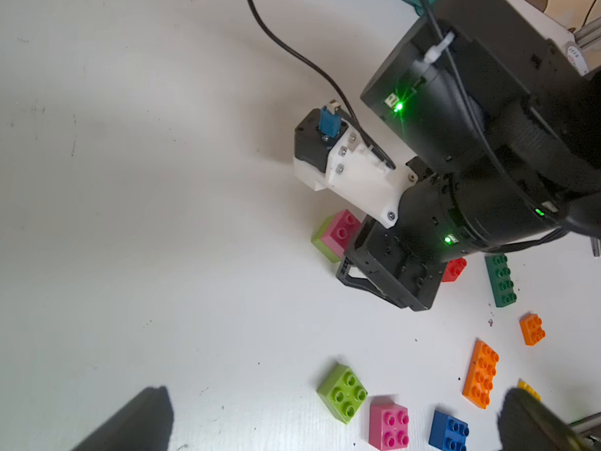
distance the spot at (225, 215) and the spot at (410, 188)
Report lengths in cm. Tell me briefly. 15.6 cm or so.
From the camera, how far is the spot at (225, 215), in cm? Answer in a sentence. It's roughly 29.9 cm from the lens.
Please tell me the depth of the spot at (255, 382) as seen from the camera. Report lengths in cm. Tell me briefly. Looks like 28.6 cm.
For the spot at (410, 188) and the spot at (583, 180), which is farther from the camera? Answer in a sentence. The more distant is the spot at (410, 188).
